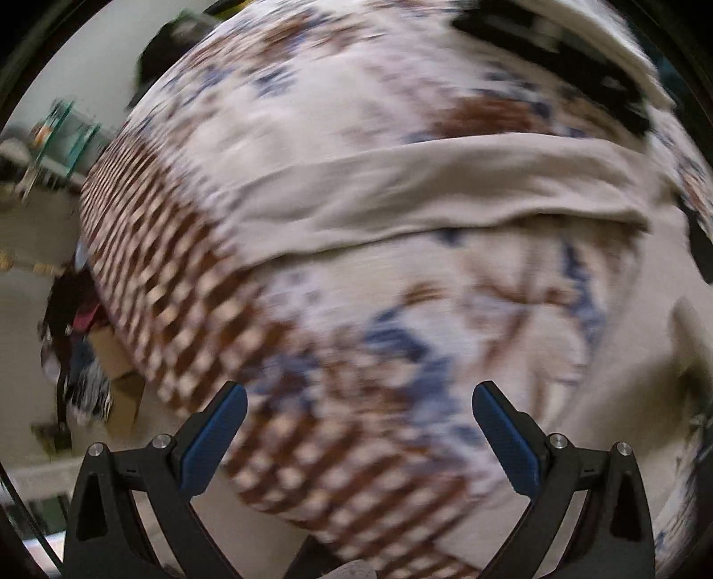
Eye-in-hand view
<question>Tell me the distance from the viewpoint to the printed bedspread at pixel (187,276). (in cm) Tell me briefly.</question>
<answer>Around 23.2cm.</answer>
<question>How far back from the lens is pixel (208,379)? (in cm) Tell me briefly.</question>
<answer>Around 21.8cm.</answer>
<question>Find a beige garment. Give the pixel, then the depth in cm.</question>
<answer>(437,187), 19.5cm</answer>
